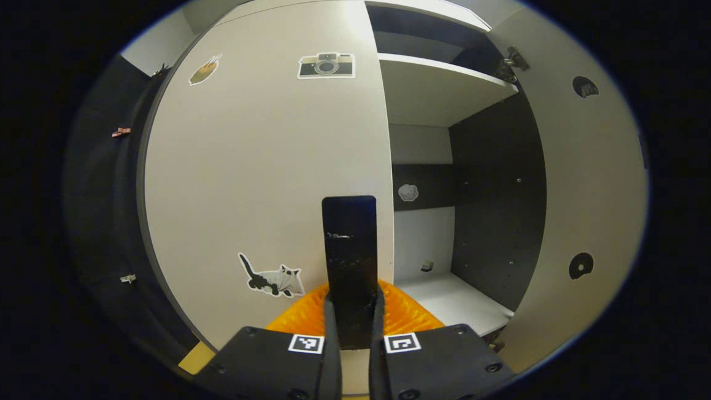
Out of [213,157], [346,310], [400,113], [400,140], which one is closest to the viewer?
[346,310]

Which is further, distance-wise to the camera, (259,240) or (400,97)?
(400,97)

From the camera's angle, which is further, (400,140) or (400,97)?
(400,140)

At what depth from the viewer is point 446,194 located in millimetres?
476

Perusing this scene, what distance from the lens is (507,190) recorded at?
273 mm

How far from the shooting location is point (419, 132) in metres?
0.46

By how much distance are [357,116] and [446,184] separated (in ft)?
1.35

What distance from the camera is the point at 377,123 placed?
0.461ft

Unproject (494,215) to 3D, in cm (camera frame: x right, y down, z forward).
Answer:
(27.4, 3.7, 31.7)

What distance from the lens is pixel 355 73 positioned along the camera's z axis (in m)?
0.14

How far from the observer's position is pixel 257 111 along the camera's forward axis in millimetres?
132

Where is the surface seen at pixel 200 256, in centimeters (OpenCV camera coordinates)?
(-14.2, 6.0, 13.2)

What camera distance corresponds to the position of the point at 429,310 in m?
0.33

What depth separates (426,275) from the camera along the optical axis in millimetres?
491

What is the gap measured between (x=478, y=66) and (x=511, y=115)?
0.468 feet

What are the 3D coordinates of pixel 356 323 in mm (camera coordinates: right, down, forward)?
(1, 92, 105)

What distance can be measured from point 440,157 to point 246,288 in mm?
506

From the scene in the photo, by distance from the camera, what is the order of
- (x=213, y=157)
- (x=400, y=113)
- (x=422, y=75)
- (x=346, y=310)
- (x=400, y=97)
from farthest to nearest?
(x=400, y=113) → (x=400, y=97) → (x=422, y=75) → (x=213, y=157) → (x=346, y=310)

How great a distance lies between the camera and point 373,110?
14.0cm

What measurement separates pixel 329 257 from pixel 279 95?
146mm

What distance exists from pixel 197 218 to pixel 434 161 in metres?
0.50

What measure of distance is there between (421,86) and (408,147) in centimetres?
22.7
